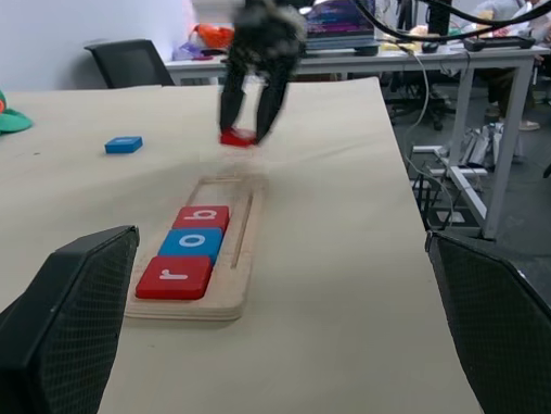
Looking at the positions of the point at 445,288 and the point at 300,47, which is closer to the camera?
the point at 445,288

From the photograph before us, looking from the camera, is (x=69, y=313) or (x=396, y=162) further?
(x=396, y=162)

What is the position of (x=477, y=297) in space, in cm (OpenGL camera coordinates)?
(3.8, -1.7, -8.1)

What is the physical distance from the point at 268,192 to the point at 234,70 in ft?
0.344

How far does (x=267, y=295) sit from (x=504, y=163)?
1514 millimetres

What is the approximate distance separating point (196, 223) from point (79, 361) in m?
0.184

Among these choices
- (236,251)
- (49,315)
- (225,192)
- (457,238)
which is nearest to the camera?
(49,315)

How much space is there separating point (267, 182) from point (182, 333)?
0.555 feet

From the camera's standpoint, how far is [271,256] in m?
0.232

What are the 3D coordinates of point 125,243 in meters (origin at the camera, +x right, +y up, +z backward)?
(-0.033, -0.008, -0.091)

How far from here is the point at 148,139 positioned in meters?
0.462

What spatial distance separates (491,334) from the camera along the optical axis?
76mm

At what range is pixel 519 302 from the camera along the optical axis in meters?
0.069

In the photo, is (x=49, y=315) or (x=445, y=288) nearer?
(x=49, y=315)

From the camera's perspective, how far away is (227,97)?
35.4cm

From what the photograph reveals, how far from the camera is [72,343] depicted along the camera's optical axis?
0.062m

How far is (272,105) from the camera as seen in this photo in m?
0.347

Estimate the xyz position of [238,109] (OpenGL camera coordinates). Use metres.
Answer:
(-0.033, 0.083, -0.363)

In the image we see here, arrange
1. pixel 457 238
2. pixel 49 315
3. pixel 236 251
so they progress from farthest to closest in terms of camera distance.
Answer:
pixel 236 251, pixel 457 238, pixel 49 315

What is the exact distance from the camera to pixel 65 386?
6.1 cm

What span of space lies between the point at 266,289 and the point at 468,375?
0.127 metres

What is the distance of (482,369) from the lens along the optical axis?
0.079 m

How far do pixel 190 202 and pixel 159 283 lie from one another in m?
0.103
